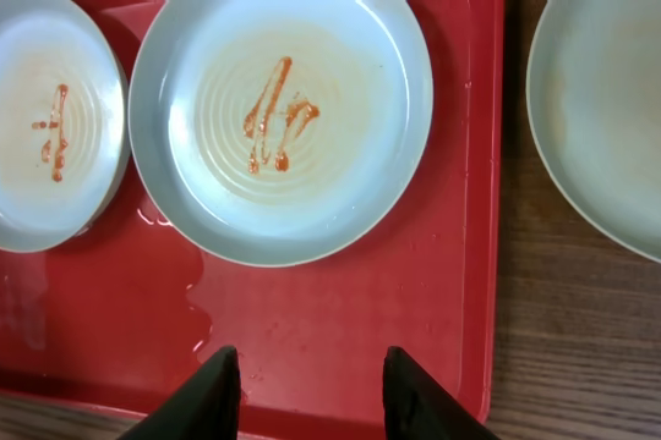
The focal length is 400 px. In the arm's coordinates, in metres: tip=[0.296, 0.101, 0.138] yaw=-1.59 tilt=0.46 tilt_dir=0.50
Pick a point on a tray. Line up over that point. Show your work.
Tray: pixel (85, 323)
Spot straight below the gripper: (370, 271)
Error right in the image ~ -0.212 m
Error up in the image ~ -0.050 m
Image right, in the arm's axes = (cos(yaw), sin(yaw)) = (cos(-1.59), sin(-1.59)) = (-0.019, -1.000)
Image up, in the arm's axes = (-sin(yaw), cos(yaw)) = (1.000, -0.019)
Move = error right * image right + error up * image up = -0.212 * (-0.019, -1.000) + (-0.050) * (1.000, -0.019) = (-0.046, 0.213) m
New position = tip + move = (0.296, 0.101) + (-0.046, 0.213) = (0.250, 0.314) m
Length of the move = sqrt((-0.046)**2 + 0.213**2) = 0.218 m
Lined up before the move (within 0.02 m)? 0.218 >= 0.02, so no
